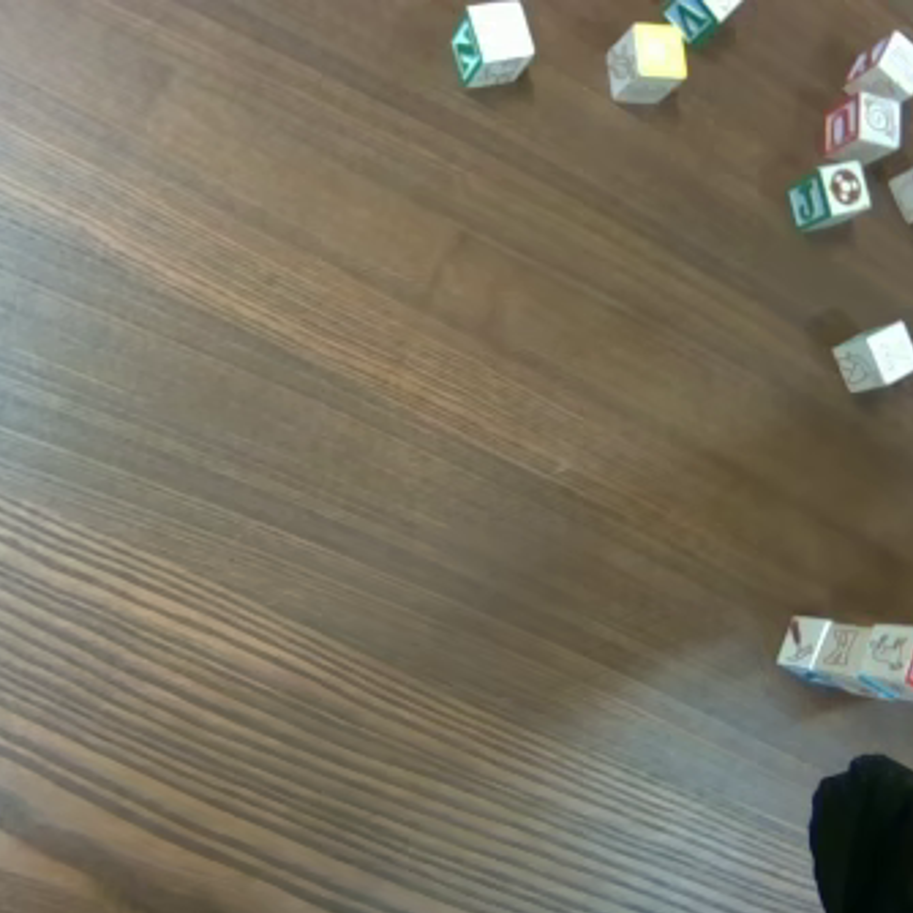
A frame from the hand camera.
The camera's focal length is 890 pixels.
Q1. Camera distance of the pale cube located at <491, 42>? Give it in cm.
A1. approximately 45.3 cm

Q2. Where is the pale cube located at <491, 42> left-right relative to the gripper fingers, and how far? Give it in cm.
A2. right: 4.2 cm

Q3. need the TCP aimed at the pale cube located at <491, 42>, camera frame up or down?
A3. up

